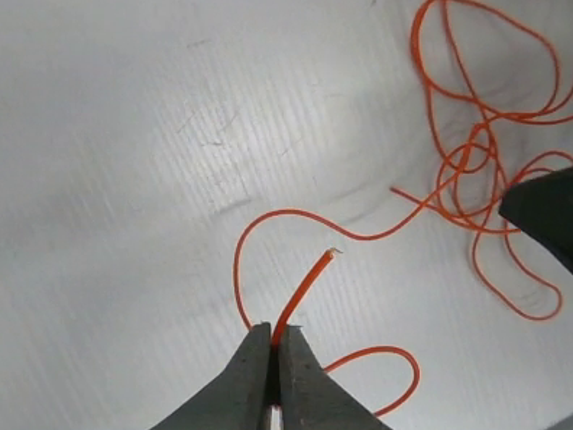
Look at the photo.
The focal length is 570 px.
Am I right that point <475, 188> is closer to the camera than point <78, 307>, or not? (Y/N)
N.

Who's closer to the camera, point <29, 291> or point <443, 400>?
Point <29, 291>.

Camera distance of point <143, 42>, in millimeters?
About 248 mm.

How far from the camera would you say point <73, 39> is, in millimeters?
About 240 mm.

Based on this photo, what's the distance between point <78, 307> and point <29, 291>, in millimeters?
About 22 mm.

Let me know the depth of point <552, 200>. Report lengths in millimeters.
About 224 mm.

